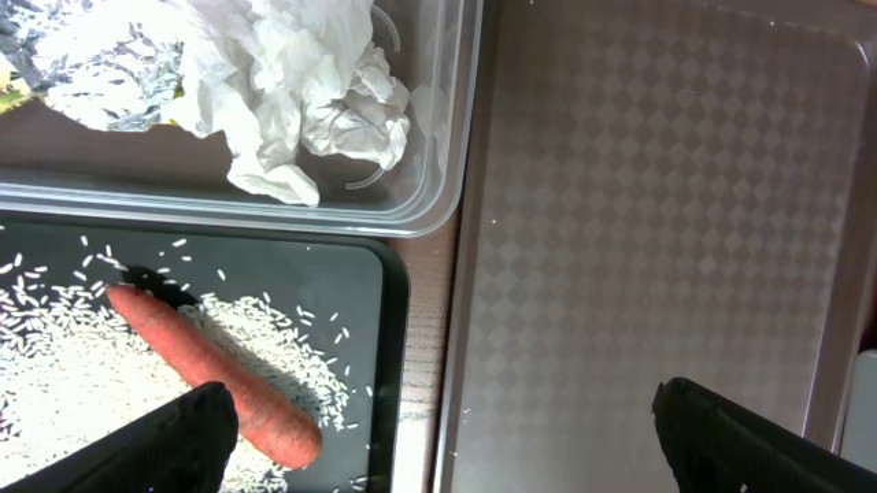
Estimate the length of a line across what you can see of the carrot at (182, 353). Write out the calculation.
True size ≈ 13.0 cm
Endpoints: (109, 296), (315, 457)
Size in pixels = √((315 − 109)² + (457 − 296)²) = 261 px
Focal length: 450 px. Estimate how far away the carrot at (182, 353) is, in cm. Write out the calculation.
Distance from the camera = focal length × true size ÷ size in pixels = 450 × 13.0 ÷ 261 = 22.4 cm
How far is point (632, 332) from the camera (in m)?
0.292
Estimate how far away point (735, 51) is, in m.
0.283
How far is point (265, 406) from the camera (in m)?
0.226
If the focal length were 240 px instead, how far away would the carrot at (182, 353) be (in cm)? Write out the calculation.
Distance from the camera = focal length × true size ÷ size in pixels = 240 × 13.0 ÷ 261 = 12.0 cm
